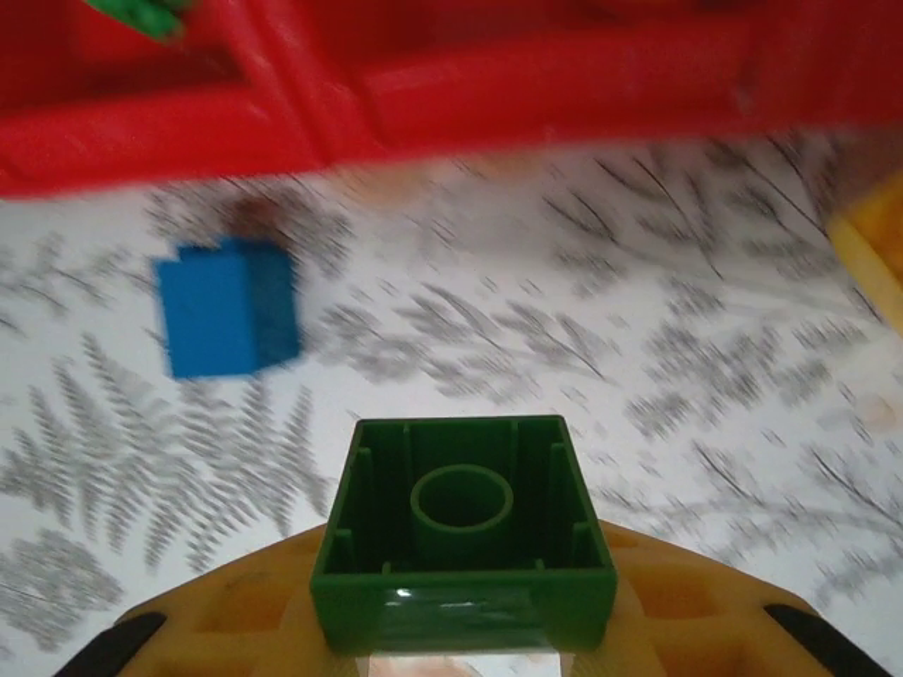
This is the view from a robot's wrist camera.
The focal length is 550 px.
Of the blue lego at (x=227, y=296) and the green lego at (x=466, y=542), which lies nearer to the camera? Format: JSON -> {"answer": "green lego"}
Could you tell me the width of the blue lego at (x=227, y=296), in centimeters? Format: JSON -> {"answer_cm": 4}
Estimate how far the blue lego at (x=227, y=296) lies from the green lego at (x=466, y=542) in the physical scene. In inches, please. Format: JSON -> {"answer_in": 5}
